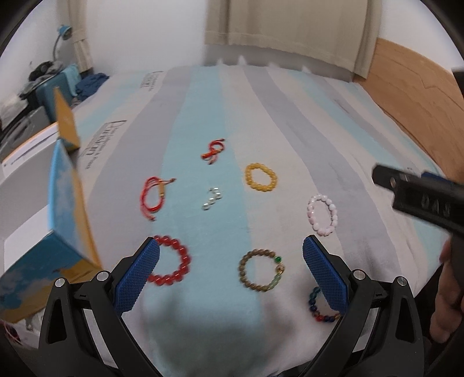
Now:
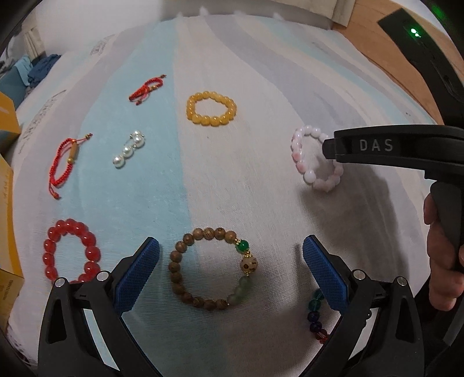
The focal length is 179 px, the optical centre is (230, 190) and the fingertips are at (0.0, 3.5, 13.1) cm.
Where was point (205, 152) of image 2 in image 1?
[259, 208]
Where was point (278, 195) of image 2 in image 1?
[298, 235]
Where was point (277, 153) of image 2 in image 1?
[299, 211]
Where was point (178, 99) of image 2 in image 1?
[239, 165]
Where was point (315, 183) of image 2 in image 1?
[319, 230]
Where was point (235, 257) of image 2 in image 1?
[273, 265]
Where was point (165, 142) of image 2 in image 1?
[235, 198]
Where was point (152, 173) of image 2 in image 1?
[228, 216]
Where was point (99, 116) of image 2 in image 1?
[177, 163]
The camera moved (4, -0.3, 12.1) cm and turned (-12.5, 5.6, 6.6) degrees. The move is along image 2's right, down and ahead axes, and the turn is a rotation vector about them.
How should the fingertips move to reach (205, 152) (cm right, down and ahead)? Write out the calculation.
In image 1: (259, 208)
Lens distortion: small
Without the rotation = (259, 208) rotated by (12.5, -5.6, -6.6) degrees = (241, 166)
Disparity in x = 241 - 205 = 36 px
Pixels from centre = 241 - 230 = 11 px
Depth = (focal length × move right - pixels from centre × move ahead) / disparity = (179 × 4 - 11 × 12.1) / 36 = (716 - 133.1) / 36 = 582.9 / 36 = 16.2 cm
Right of the camera ≈ -2.4 cm
Down from the camera ≈ -3.5 cm
From the fingertips = (right, down, depth) - fingertips = (-2.4, -3.5, 16.2) - (0.0, 3.5, 13.1) = (-2.4, -7.0, 3.1) cm
Between the fingers? no
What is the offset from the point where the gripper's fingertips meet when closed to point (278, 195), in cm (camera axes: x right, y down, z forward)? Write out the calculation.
In image 1: (298, 235)
Lens distortion: small
Without the rotation = (298, 235) rotated by (12.5, -5.6, -6.6) degrees = (279, 188)
Disparity in y = 188 - 195 = -7 px, too small to triangulate
Estimated depth ≈ 14.5 cm
Right of the camera = (x - centre x) × depth / focal length = (278 - 230) × 14.5 / 179 = 3.9 cm
Down from the camera = (y - centre y) × depth / focal length = (195 - 190) × 14.5 / 179 = 0.4 cm
From the fingertips = (right, down, depth) - fingertips = (3.9, 0.4, 14.5) - (0.0, 3.5, 13.1) = (3.9, -3.1, 1.4) cm
Between the fingers? no
